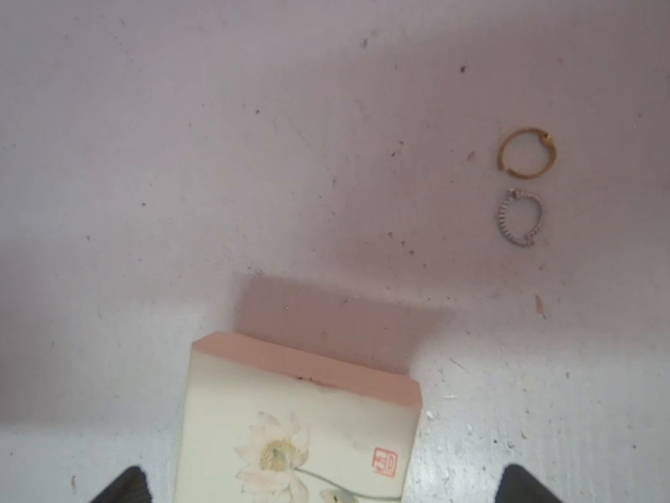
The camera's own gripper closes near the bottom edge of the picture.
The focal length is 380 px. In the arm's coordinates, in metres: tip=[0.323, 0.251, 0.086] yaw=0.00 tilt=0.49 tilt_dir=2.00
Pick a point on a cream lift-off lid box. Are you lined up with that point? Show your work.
Cream lift-off lid box: pixel (297, 461)
Going straight down, the gripper lands at: (351, 421)
Error right in the image ≈ -0.020 m
Error up in the image ≈ -0.017 m
Image right, in the arm's axes = (cos(yaw), sin(yaw)) = (cos(0.00), sin(0.00)) = (1.000, 0.000)
Image up, in the arm's axes = (-sin(yaw), cos(yaw)) = (0.000, 1.000)
Move = error right · image right + error up · image up = -0.020 · (1.000, 0.000) + (-0.017) · (0.000, 1.000) = (-0.020, -0.017) m
New position = tip + move = (0.323, 0.251) + (-0.020, -0.017) = (0.303, 0.234) m
Length of the move = √((-0.020)² + (-0.017)²) = 0.026 m
Lined up (within 0.02 m)? 0.026 ≥ 0.02, so no
